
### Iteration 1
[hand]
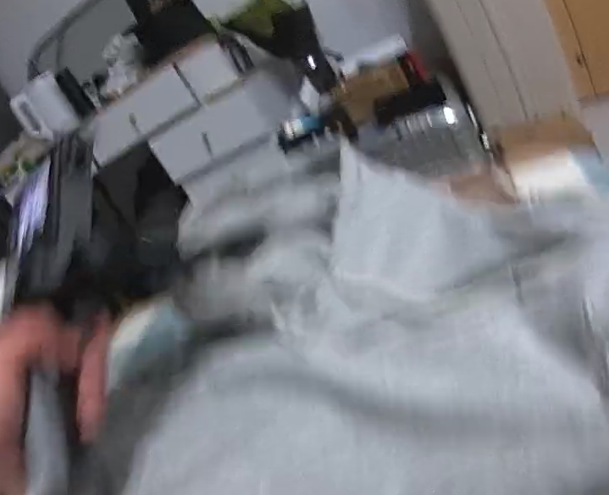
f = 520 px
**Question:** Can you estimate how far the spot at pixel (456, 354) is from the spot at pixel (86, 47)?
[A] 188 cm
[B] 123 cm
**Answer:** [A]

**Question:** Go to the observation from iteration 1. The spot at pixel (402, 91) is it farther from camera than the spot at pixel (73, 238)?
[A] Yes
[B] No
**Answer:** [A]

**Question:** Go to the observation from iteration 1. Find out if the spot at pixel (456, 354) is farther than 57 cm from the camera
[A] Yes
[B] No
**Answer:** [B]


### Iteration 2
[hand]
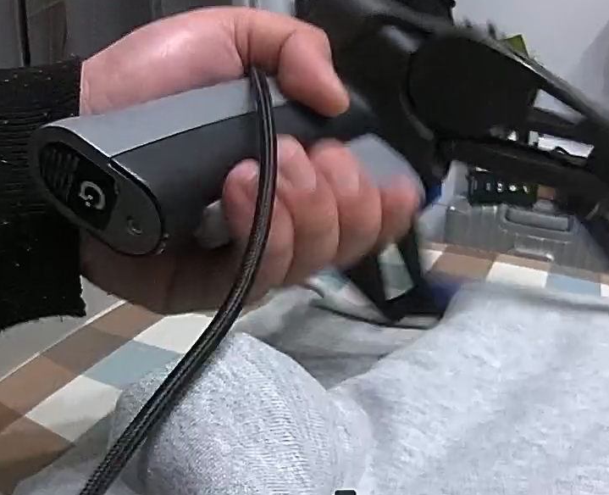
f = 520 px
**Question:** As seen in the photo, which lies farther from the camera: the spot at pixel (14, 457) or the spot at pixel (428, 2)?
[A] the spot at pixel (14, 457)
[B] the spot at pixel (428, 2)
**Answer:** [B]

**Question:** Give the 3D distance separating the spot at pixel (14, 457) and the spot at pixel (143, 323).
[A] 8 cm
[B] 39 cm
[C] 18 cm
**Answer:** [C]

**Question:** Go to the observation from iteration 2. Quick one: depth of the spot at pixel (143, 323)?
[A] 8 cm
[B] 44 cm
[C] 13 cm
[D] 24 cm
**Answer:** [B]

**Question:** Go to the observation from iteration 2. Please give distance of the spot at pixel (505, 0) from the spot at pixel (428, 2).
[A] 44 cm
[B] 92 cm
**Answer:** [A]

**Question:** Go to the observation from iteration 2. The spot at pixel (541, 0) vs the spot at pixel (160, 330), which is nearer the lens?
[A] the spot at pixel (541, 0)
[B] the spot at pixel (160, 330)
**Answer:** [B]

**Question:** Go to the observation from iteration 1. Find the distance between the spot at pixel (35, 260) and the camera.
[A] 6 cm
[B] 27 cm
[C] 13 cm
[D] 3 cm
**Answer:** [B]

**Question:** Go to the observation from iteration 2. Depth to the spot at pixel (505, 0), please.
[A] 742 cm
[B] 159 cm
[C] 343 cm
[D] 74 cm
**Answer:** [B]

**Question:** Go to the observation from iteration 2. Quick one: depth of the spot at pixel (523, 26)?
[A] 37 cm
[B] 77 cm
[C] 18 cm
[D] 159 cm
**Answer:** [D]

